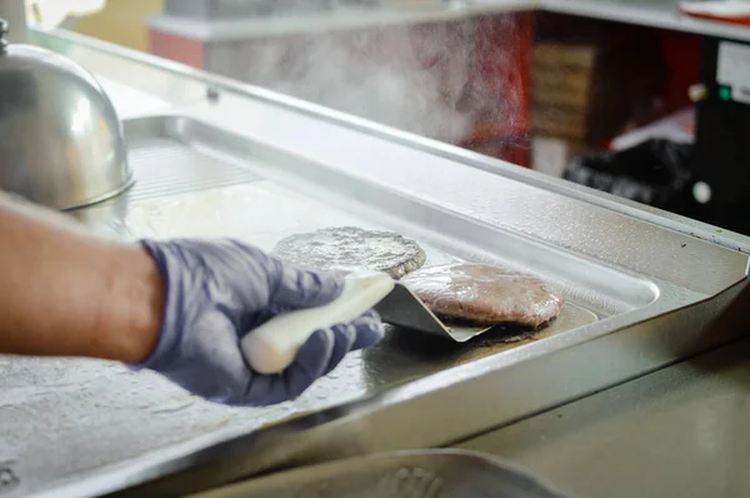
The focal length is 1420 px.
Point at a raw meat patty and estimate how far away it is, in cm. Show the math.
Location: (484, 294)
Edges: (401, 280), (561, 307)
Size in the image = sqrt((561 - 401)^2 + (307 - 280)^2) = 162 px
Real size ≈ 12.4 cm
Depth = focal length * real size / size in the image = 1420 * 12.4 / 162 = 108.7 cm
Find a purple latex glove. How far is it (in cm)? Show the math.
Location: (231, 313)
Edges: (166, 300), (376, 340)
Size in the image = sqrt((376 - 166)^2 + (340 - 300)^2) = 214 px
Real size ≈ 14.5 cm
Depth = focal length * real size / size in the image = 1420 * 14.5 / 214 = 96.2 cm
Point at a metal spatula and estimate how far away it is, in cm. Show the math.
Location: (343, 309)
Edges: (240, 342), (488, 327)
Size in the image = sqrt((488 - 240)^2 + (342 - 327)^2) = 248 px
Real size ≈ 17.3 cm
Depth = focal length * real size / size in the image = 1420 * 17.3 / 248 = 99.1 cm
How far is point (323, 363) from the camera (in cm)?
98.6
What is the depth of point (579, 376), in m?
1.02
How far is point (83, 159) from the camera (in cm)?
127.1
